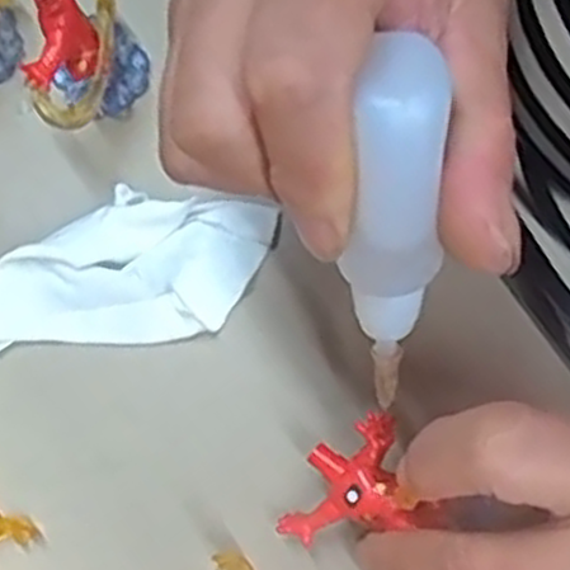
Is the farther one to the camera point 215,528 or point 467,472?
point 215,528

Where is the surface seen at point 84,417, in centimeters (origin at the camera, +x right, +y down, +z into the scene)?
(-6.3, 4.2, 29.7)

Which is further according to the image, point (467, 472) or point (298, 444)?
point (298, 444)

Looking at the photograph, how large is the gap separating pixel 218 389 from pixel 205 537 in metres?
0.05

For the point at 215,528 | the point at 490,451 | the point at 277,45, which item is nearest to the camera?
the point at 277,45

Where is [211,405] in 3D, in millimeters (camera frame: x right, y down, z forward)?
(-23, 38, 295)

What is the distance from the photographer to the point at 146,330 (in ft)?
0.98

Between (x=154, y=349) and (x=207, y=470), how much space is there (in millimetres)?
42

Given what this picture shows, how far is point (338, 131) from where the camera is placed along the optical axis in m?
0.18

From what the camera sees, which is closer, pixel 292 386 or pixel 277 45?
pixel 277 45

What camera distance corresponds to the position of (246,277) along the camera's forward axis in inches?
12.01

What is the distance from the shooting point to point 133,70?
33.1 cm

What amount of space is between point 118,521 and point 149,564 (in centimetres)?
1.6

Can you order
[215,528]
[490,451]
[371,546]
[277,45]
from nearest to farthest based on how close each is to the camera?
1. [277,45]
2. [490,451]
3. [371,546]
4. [215,528]

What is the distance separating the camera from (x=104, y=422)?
0.972 ft

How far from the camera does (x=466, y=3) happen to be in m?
0.21

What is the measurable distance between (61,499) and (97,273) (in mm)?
71

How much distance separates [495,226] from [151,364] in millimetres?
145

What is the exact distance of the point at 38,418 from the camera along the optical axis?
0.977ft

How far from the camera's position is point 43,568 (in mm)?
282

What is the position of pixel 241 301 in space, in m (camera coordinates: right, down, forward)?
(-0.014, 0.005, 0.304)

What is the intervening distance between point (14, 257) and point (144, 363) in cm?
5.3

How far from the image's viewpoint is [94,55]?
0.31 meters
